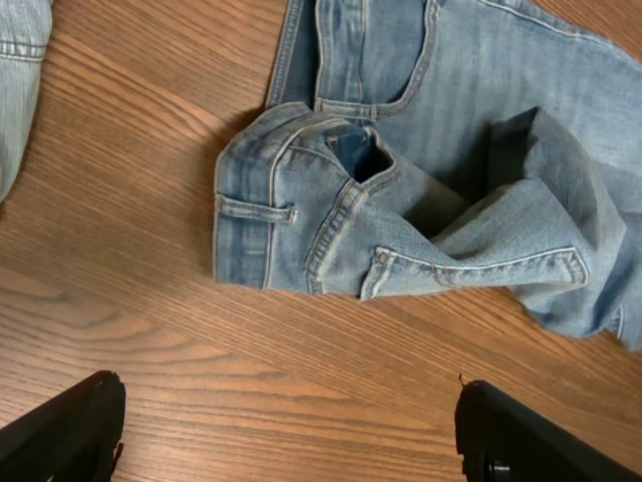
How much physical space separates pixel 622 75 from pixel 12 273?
1.798 feet

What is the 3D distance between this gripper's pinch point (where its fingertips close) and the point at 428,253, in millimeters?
150

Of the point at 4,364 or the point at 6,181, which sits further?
the point at 4,364

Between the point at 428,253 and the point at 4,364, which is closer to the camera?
the point at 428,253

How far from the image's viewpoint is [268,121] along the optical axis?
0.29 metres

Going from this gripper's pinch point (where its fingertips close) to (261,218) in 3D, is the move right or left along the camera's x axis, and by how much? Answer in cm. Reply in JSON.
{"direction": "left", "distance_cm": 2.9}

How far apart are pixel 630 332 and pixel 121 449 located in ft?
1.65

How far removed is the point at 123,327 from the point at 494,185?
1.035 ft

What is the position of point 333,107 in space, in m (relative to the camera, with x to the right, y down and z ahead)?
(0.009, -0.100, 0.327)

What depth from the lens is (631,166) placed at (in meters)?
0.45

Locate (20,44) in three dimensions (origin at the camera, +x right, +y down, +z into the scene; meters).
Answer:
(-0.174, -0.114, 0.239)

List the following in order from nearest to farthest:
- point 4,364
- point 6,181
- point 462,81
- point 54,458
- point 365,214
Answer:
point 54,458
point 365,214
point 6,181
point 4,364
point 462,81

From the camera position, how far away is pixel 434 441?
428mm

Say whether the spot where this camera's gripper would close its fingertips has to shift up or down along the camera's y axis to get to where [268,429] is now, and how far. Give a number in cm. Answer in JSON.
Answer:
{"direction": "down", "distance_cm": 12.7}

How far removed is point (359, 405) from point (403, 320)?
0.283 ft

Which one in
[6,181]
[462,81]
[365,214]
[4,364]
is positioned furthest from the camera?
[462,81]

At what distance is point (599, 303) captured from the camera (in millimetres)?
399

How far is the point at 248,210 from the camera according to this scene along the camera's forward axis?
0.856ft

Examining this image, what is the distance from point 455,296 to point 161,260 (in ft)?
0.86

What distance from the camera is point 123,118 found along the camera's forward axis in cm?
29.4

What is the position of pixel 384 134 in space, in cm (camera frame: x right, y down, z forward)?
(5.1, -8.6, 35.4)

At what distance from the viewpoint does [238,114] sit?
0.32 metres

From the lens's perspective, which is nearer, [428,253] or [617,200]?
[428,253]

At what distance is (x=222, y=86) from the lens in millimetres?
312

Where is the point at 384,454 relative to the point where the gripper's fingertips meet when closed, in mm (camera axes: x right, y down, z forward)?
(66, 167, 317)

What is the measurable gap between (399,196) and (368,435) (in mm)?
240

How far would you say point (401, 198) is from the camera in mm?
285
